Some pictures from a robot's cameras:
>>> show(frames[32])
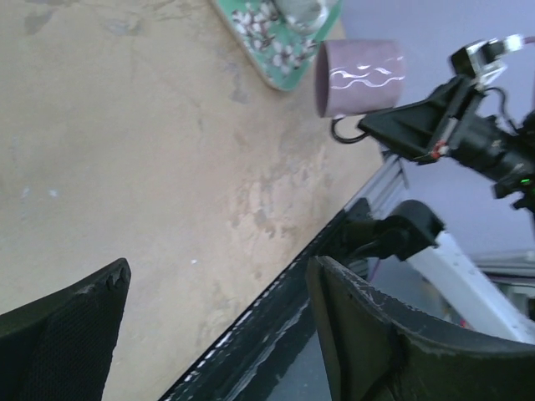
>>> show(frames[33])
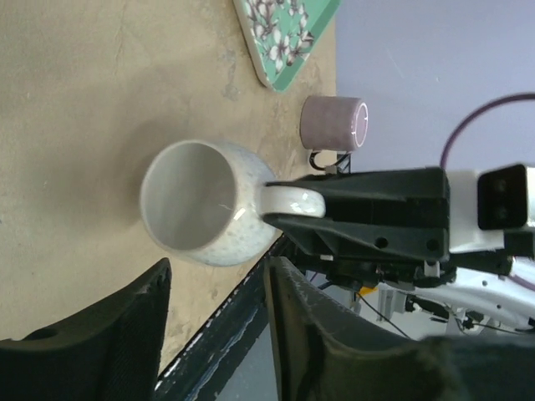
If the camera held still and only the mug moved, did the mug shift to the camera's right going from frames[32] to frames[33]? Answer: no
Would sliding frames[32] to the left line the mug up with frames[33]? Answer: yes
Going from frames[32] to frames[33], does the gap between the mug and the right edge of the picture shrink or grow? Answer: grow
